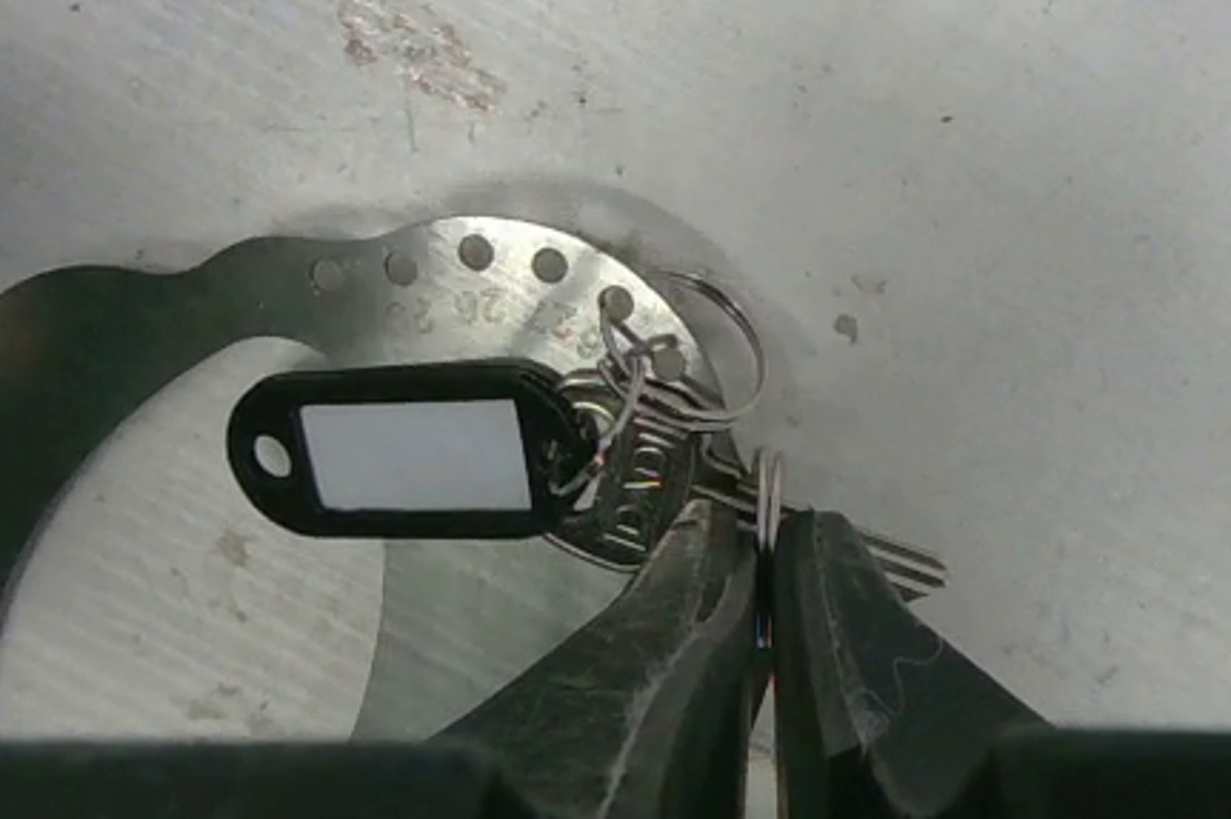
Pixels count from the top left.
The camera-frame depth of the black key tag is 16 cm.
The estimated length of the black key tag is 5 cm.
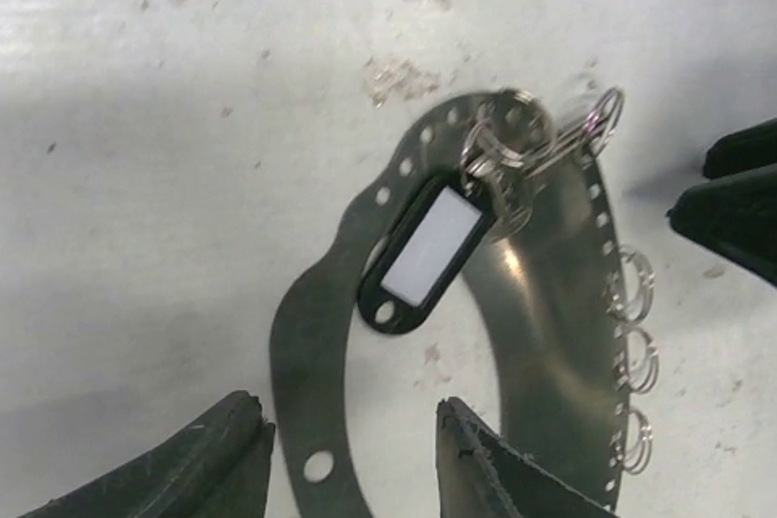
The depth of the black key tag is 19 cm.
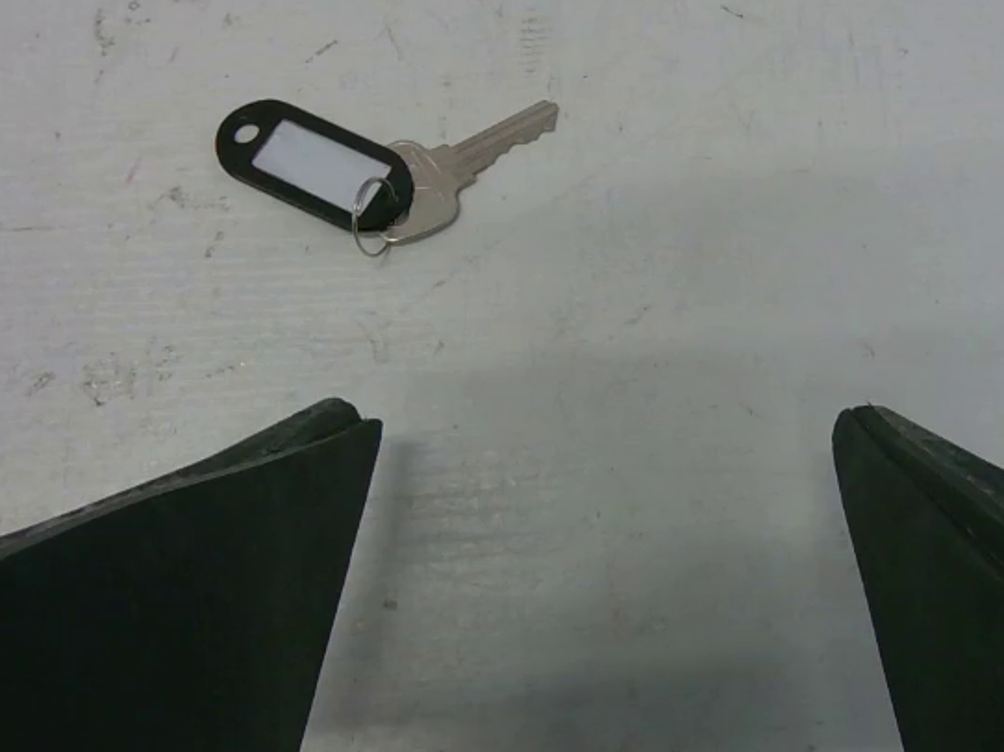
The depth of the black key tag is 19 cm.
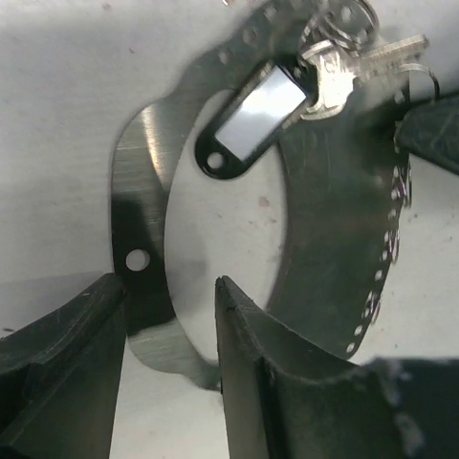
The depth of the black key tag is 14 cm.
